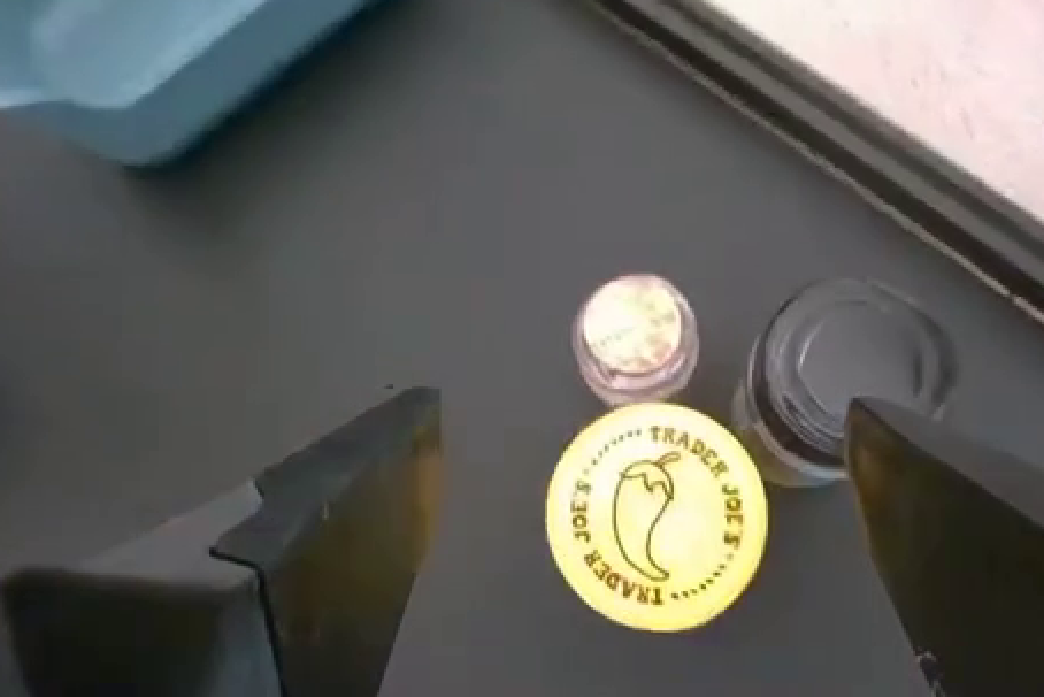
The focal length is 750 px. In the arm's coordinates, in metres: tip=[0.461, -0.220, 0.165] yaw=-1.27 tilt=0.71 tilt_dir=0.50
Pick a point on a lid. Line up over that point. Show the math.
Lid: at (656, 495)
Where the gripper would land: (673, 459)
Offset right in the image ≈ -0.003 m
Offset up in the image ≈ -0.007 m
Image right, in the arm's axes = (cos(yaw), sin(yaw)) = (cos(-1.27), sin(-1.27)) = (0.296, -0.955)
Image up, in the arm's axes = (-sin(yaw), cos(yaw)) = (0.955, 0.296)
Move = offset right × image right + offset up × image up = -0.003 × (0.296, -0.955) + (-0.007) × (0.955, 0.296) = (-0.008, 0.001) m
Goal = tip + move = (0.461, -0.220) + (-0.008, 0.001) = (0.453, -0.219) m
Distance to move = √((-0.008)² + 0.001²) = 0.008 m
Lined up to begin with (within 0.02 m)? 0.008 < 0.02, so yes
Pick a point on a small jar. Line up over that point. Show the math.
Small jar: at (635, 332)
Where the gripper would land: (673, 459)
Offset right in the image ≈ -0.011 m
Offset up in the image ≈ 0.041 m
Image right, in the arm's axes = (cos(yaw), sin(yaw)) = (cos(-1.27), sin(-1.27)) = (0.296, -0.955)
Image up, in the arm's axes = (-sin(yaw), cos(yaw)) = (0.955, 0.296)
Move = offset right × image right + offset up × image up = -0.011 × (0.296, -0.955) + 0.041 × (0.955, 0.296) = (0.036, 0.023) m
Goal = tip + move = (0.461, -0.220) + (0.036, 0.023) = (0.497, -0.197) m
Distance to move = √(0.036² + 0.023²) = 0.043 m
Lined up to begin with (within 0.02 m)? 0.043 ≥ 0.02, so no
